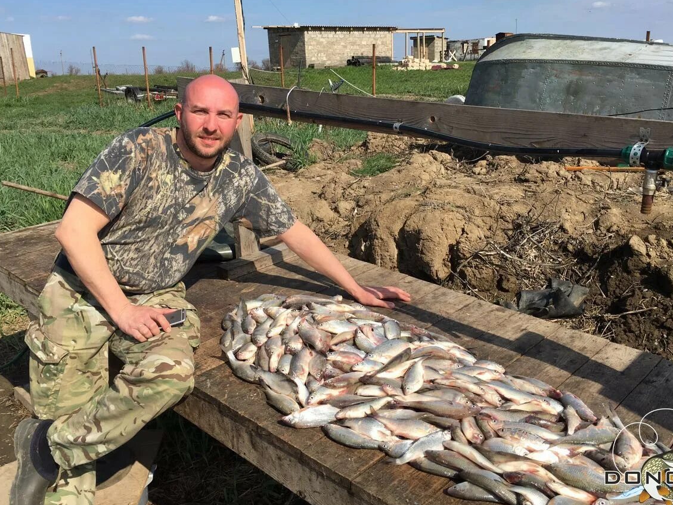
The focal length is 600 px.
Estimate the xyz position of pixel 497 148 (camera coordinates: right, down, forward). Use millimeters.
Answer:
(792, -511, 2914)

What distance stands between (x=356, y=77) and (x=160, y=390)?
29570 millimetres

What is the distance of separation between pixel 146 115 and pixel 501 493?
1768cm

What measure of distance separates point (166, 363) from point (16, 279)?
7.56ft

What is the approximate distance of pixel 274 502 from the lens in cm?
403

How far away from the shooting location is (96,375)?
327 centimetres

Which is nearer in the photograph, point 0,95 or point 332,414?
point 332,414

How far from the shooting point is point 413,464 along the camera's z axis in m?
2.41

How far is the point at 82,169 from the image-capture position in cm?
1075

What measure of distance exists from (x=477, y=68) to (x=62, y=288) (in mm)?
9145

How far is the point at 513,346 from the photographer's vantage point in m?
3.37

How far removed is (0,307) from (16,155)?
6.28 m

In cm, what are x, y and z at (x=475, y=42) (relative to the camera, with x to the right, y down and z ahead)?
(1283, -1938, 5453)

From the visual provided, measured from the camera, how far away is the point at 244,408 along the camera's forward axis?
2.88 m

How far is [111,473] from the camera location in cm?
356

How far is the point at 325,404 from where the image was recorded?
9.09ft

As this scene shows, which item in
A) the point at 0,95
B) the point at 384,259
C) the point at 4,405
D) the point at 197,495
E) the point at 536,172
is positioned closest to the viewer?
the point at 197,495

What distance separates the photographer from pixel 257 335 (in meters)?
3.34

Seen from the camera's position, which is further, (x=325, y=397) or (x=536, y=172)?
(x=536, y=172)

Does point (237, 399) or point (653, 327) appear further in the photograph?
point (653, 327)

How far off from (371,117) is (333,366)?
4.96ft

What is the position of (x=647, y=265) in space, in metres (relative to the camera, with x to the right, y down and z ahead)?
(2.81, 0.12, 5.33)

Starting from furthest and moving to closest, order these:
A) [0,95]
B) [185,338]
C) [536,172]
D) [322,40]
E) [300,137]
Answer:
[322,40] > [0,95] > [300,137] > [536,172] > [185,338]
